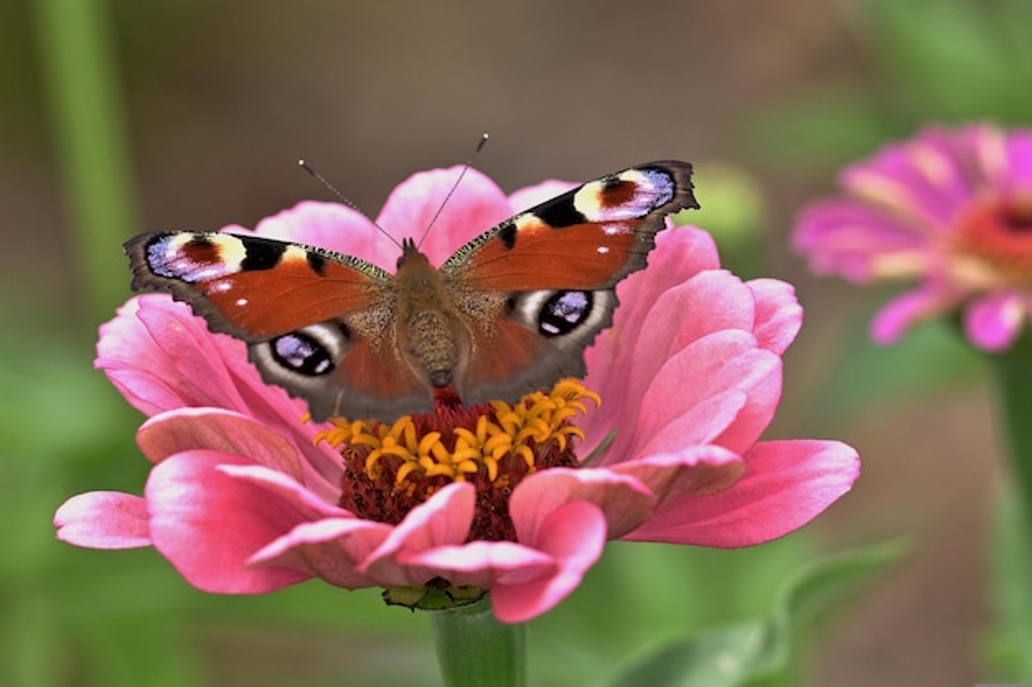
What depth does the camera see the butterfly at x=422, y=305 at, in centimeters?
The depth is 22.2 cm.
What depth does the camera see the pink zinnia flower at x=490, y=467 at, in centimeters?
The depth is 22.2 cm.
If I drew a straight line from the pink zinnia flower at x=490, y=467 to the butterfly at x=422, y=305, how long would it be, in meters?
Roughly 0.017 m.
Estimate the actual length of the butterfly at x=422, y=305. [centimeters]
Roughly 5.2 cm at its longest.
